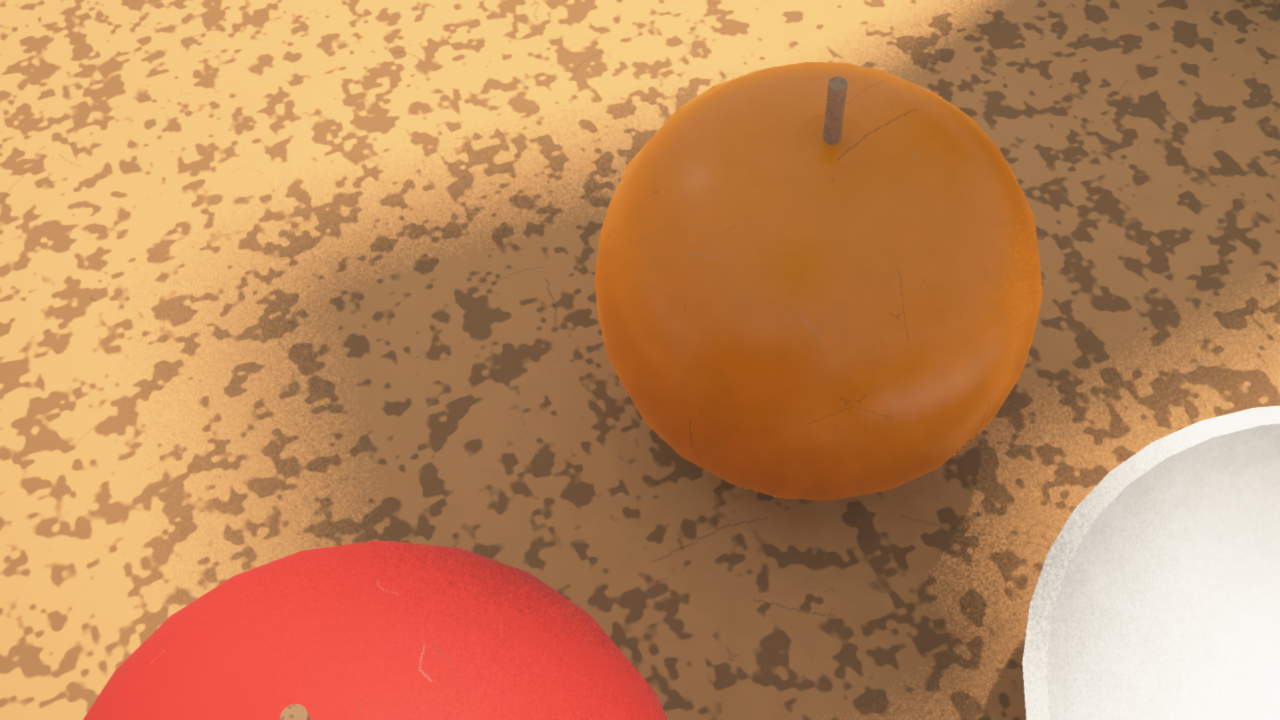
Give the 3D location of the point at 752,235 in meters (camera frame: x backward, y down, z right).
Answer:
(-0.193, -0.017, 0.015)

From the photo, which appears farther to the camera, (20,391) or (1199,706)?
(20,391)

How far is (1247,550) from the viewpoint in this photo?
0.713 feet

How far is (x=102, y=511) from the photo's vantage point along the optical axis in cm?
23.8

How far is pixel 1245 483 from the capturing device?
215mm

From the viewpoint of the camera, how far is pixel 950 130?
0.204 m

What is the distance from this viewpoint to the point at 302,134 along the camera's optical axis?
288 mm

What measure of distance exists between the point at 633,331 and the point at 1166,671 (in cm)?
9.2

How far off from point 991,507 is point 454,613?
0.111m

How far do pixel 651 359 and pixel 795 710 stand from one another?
57 millimetres

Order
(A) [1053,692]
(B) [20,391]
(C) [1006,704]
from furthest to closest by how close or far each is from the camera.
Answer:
(B) [20,391], (C) [1006,704], (A) [1053,692]

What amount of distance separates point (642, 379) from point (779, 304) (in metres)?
0.027

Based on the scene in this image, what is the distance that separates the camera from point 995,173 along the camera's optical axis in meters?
0.204

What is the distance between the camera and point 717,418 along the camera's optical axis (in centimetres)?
20.1

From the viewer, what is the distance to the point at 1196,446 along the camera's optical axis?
20.8 centimetres

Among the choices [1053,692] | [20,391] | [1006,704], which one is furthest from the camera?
[20,391]

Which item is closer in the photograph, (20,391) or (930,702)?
(930,702)

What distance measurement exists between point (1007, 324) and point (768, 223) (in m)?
0.037

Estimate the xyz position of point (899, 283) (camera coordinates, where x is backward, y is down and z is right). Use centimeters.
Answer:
(-19.1, -1.0, 3.4)

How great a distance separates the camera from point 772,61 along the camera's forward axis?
29.7 centimetres

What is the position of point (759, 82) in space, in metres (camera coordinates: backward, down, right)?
(-0.210, -0.040, 0.017)
